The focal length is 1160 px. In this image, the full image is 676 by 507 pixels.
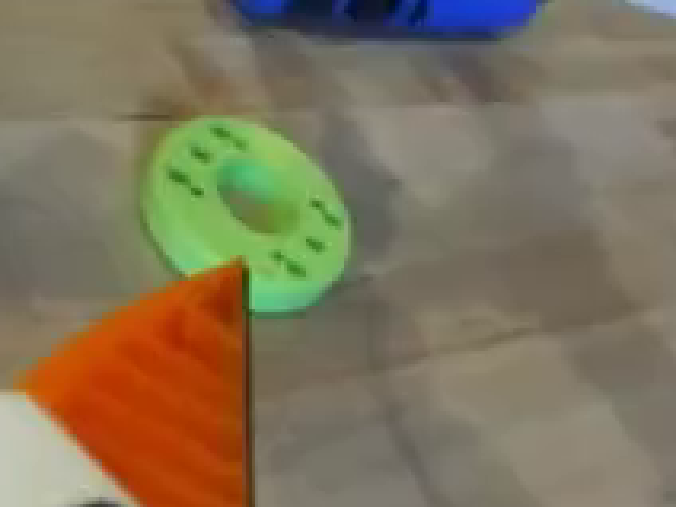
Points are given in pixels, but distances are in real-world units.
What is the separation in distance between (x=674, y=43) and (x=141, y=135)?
1.522 feet

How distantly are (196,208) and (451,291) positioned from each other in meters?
0.137

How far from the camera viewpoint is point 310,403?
44.3 cm

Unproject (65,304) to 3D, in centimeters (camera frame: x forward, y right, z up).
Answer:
(40.9, -9.8, -1.8)

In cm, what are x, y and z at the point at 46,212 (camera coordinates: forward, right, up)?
(42.9, -11.0, 1.6)

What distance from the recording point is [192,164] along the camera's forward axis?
45.8 cm

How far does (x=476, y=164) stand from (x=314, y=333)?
0.173 meters

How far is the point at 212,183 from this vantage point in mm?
457

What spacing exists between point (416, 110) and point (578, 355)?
0.150m

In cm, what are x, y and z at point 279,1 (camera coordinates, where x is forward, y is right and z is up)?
(55.8, -2.9, 12.1)

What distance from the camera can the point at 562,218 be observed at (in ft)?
1.999

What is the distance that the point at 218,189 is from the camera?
1.571 ft

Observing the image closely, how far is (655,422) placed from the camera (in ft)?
1.798

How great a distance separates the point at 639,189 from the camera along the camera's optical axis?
0.666m

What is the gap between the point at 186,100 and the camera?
50.9cm

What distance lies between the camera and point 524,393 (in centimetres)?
51.0
